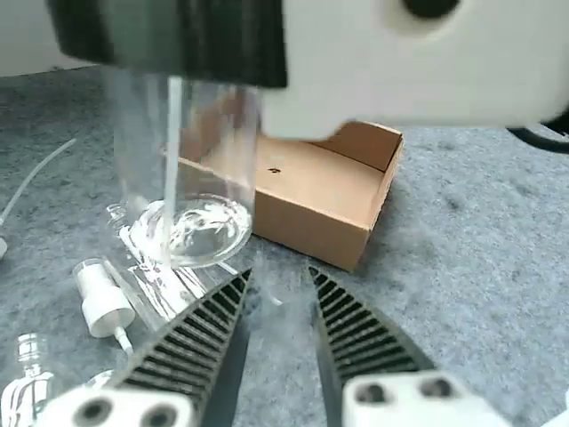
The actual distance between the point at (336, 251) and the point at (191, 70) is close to 8.6 inches.
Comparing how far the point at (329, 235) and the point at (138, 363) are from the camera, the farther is the point at (329, 235).
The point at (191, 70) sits 2.5 inches from the camera.
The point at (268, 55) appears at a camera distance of 2.2 inches.
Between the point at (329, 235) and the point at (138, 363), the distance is 7.4 inches.
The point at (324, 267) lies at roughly 11.1 inches from the camera.
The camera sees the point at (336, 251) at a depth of 10.6 inches.
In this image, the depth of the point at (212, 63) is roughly 2.4 inches.
